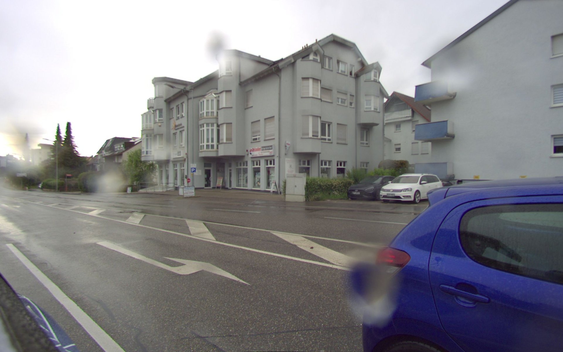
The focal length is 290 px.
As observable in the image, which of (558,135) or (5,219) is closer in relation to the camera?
(5,219)

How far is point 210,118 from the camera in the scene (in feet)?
89.0

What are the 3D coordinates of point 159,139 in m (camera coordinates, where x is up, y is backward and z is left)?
(4.07, -34.43, 13.82)

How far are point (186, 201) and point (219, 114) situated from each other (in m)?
8.81

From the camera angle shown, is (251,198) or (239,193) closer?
(251,198)

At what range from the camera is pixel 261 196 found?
2103cm

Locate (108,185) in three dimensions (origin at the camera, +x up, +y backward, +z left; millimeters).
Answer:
(-1407, -40529, 23355)

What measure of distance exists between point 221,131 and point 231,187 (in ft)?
17.7

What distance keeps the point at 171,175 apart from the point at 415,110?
30686mm

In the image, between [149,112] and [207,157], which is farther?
[149,112]

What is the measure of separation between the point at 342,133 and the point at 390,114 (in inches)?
669

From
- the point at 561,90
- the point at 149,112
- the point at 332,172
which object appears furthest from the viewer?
the point at 149,112

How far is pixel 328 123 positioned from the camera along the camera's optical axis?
2535 cm

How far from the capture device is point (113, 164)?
182 ft

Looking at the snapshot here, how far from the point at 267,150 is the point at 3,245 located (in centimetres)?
1747

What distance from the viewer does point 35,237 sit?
7809 mm

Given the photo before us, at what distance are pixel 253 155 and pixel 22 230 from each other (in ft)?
55.8

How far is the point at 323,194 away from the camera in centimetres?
1724

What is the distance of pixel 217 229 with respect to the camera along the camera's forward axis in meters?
29.8

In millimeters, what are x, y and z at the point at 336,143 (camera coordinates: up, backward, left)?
(2699, -25699, -5196)

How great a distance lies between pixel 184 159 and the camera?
29.1 metres

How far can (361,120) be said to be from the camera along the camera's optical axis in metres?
27.1

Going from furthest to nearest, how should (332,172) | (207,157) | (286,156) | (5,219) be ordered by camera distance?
(207,157) > (332,172) > (286,156) > (5,219)
